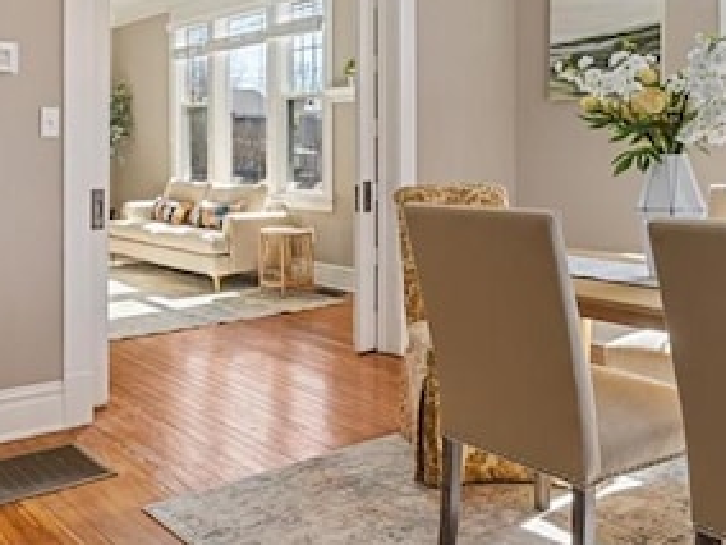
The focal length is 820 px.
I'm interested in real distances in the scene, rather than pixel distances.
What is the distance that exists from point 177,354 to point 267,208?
2.70 metres

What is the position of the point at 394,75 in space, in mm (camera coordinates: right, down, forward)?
(162, -1044, 4274)

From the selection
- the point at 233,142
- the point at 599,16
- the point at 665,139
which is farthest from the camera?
the point at 233,142

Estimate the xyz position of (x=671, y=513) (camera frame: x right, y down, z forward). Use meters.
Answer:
(0.90, 0.70, 2.75)

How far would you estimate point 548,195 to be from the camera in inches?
193

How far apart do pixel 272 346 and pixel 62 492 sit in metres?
2.11

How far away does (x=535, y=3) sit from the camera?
482cm

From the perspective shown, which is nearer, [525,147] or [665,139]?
[665,139]

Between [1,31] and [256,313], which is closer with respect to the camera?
[1,31]

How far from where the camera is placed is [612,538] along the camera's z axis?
8.40 feet

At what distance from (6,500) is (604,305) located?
1.85 metres

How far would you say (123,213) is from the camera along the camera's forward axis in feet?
26.2

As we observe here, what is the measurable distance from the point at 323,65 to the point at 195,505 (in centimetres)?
469

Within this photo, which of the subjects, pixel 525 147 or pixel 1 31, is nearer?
pixel 1 31

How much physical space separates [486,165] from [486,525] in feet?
8.79

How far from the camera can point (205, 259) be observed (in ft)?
20.8

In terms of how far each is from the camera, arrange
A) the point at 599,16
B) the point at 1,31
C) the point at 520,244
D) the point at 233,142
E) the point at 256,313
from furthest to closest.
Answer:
1. the point at 233,142
2. the point at 256,313
3. the point at 599,16
4. the point at 1,31
5. the point at 520,244

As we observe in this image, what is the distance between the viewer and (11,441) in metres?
2.99

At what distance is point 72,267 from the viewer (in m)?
3.10

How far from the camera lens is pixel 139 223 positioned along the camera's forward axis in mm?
7261

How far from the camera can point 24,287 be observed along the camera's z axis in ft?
9.80

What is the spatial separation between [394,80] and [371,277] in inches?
41.5

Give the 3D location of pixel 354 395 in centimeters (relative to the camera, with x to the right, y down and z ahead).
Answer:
(-6, 53, 381)
